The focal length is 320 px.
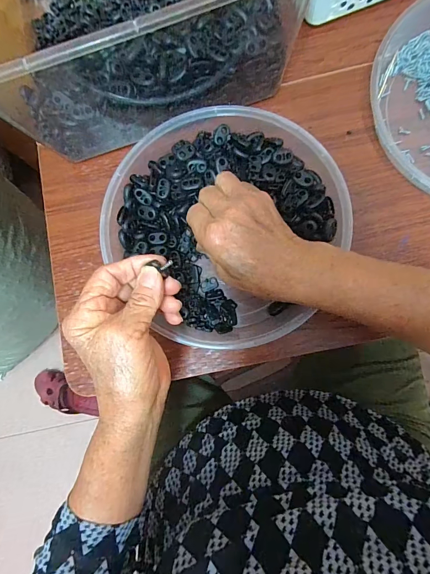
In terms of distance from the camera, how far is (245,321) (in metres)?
0.323

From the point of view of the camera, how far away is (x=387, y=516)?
0.675 feet

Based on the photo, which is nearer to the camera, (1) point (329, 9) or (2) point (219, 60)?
(2) point (219, 60)

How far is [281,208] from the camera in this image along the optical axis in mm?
303

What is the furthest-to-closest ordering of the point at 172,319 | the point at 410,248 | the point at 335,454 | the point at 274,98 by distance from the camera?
the point at 274,98 > the point at 410,248 > the point at 335,454 > the point at 172,319

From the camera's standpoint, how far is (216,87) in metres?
0.308

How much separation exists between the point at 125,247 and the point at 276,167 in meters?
0.167

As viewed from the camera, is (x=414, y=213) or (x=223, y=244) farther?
(x=414, y=213)

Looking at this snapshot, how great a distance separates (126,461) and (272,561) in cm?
11.5

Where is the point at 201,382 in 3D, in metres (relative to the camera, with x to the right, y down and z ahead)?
(-0.020, 0.143, 0.479)

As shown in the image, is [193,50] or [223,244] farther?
[193,50]

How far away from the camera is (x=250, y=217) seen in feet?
0.803

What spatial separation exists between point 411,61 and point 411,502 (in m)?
0.416

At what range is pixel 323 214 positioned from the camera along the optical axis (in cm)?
29.7

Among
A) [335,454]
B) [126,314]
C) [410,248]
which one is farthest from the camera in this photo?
[410,248]

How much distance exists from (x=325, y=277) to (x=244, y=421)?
205 millimetres

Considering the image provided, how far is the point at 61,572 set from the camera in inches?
9.48

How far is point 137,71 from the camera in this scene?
10.87 inches

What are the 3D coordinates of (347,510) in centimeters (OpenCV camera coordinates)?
(9.0, 15.1, 21.6)

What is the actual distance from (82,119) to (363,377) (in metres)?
0.450

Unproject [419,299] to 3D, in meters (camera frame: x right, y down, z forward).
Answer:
(0.140, 0.009, 0.218)

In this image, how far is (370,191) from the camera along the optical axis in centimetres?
33.0

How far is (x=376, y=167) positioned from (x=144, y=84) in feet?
0.796
